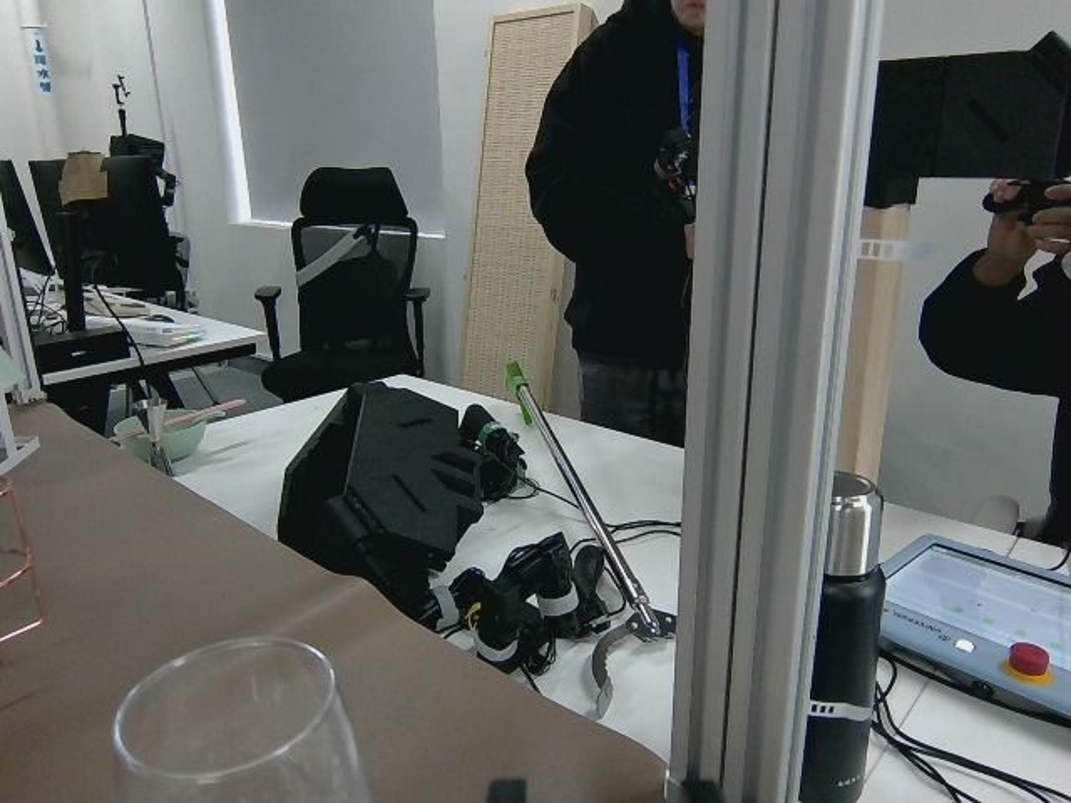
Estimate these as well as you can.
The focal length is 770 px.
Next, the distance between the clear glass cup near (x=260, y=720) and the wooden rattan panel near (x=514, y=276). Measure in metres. 2.518 m
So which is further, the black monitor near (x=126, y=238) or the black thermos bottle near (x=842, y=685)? The black monitor
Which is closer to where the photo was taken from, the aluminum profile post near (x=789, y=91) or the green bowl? The aluminum profile post
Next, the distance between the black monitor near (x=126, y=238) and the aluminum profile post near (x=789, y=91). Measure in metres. 1.969 m
